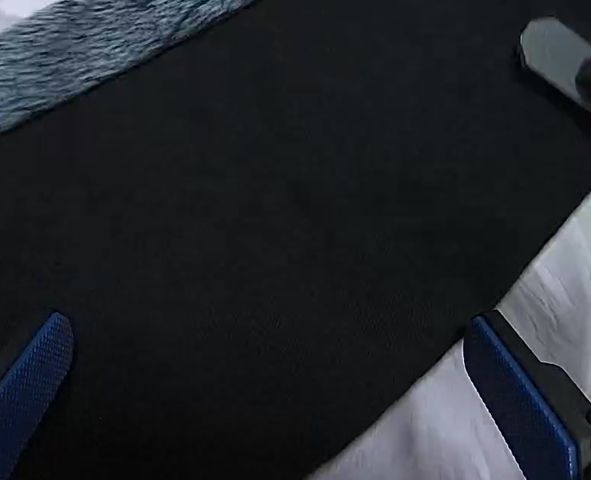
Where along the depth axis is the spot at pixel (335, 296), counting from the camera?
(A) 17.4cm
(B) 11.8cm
B

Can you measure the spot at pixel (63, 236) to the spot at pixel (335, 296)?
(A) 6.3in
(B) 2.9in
B

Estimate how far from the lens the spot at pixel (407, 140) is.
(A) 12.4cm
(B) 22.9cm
A

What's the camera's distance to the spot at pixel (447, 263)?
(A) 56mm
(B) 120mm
B

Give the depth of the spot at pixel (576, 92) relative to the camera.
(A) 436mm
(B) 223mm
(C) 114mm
C

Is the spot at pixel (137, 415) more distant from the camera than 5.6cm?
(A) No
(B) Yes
B

